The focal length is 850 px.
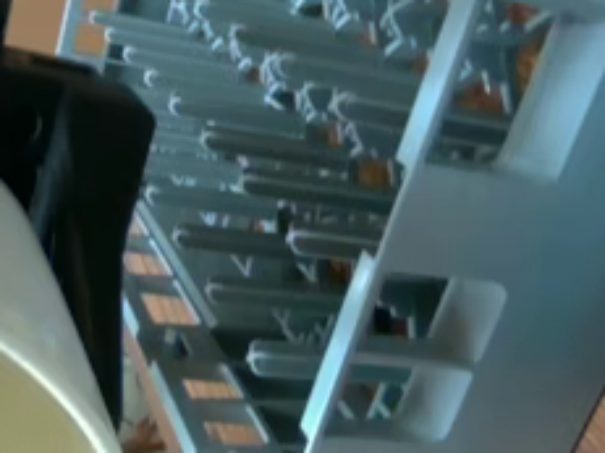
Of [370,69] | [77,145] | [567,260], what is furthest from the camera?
[370,69]

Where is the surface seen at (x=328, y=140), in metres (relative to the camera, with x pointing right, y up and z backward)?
(0.012, 0.046, -0.461)

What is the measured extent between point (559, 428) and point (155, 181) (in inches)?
10.91

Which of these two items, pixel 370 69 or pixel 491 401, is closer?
pixel 491 401

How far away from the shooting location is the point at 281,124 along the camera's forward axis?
0.494m

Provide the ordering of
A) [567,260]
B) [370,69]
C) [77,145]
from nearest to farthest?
[77,145] → [567,260] → [370,69]

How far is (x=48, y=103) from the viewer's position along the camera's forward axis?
0.168 m

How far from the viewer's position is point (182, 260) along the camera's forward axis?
49.8 cm

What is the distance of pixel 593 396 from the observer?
31.8cm

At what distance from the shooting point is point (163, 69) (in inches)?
23.56

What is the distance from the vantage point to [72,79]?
0.559 ft

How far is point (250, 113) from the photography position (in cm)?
51.0

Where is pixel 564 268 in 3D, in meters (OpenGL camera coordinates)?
(0.080, -0.013, -0.288)

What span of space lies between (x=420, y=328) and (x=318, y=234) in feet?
0.168

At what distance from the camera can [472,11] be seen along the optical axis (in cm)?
23.9

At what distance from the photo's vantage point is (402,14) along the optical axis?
0.386 metres

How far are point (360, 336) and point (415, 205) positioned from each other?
4.5cm

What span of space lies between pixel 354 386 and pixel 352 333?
0.081ft

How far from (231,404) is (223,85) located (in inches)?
8.94

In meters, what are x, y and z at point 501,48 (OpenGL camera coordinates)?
(0.056, 0.052, -0.259)

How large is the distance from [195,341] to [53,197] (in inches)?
10.98

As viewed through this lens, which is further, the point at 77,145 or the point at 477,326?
the point at 477,326
